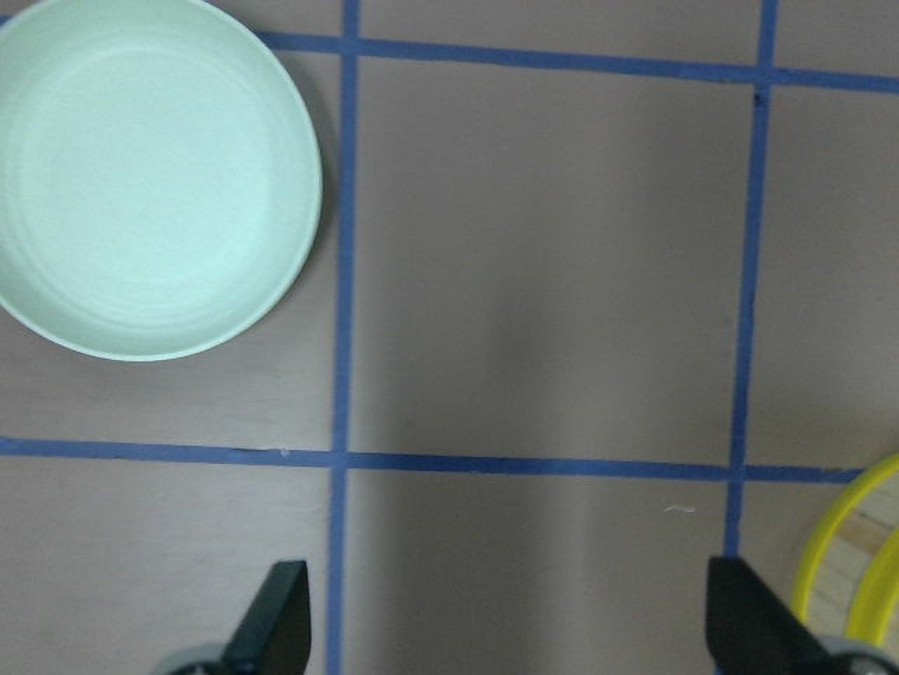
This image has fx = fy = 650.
- Fingertips to the pale green plate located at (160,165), what's the distance?
- 31.6 cm
